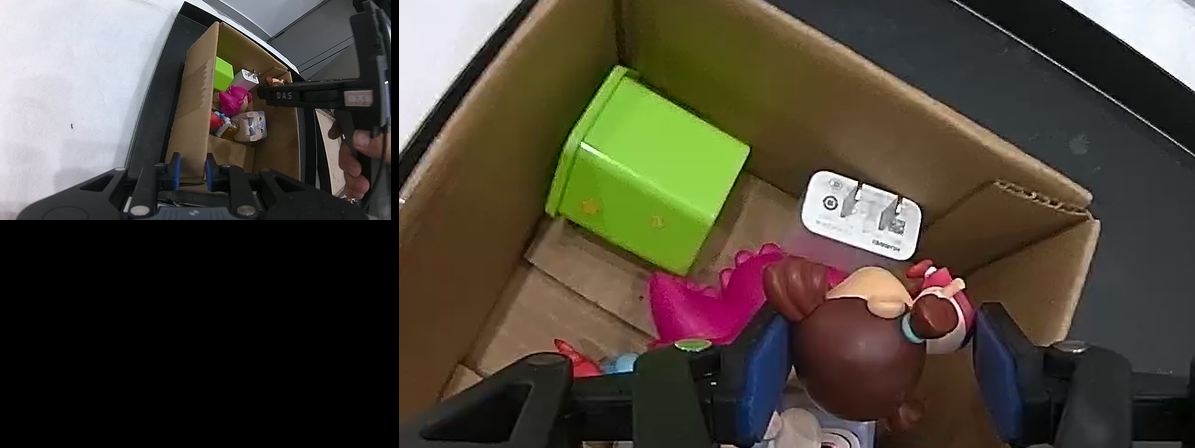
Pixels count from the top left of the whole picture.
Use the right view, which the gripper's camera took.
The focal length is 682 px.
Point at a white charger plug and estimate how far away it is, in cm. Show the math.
Pixel: (866, 213)
Endpoints: (801, 208), (916, 247)
Span in pixels = sqrt((916 - 801)**2 + (247 - 208)**2) = 121 px
Physical span ~ 3.7 cm
Distance from the camera = focal length * physical span / span in pixels = 682 * 3.7 / 121 = 20.9 cm
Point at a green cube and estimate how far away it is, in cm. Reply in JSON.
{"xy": [646, 179], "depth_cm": 18.6}
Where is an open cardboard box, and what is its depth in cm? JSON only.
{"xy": [517, 116], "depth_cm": 15.8}
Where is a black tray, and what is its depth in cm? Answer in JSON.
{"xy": [1186, 208], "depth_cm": 30.9}
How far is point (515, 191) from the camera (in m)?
0.177
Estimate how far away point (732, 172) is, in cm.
19.8
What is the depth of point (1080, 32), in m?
0.296
